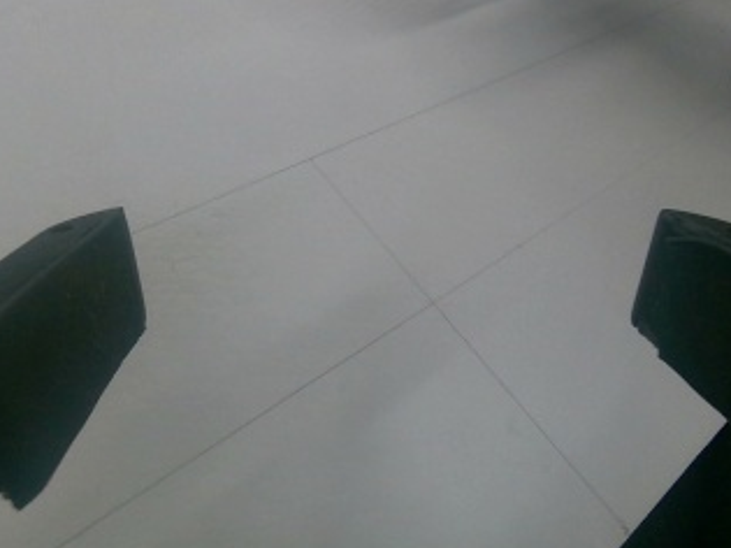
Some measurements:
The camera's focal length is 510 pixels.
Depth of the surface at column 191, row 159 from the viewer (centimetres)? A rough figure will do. 23
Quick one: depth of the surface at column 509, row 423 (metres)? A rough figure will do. 0.19
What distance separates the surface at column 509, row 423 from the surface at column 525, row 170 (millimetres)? 136
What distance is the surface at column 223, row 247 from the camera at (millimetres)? 210
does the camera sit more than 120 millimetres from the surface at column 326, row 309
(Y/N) Y
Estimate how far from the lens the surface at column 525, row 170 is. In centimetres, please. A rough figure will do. 27
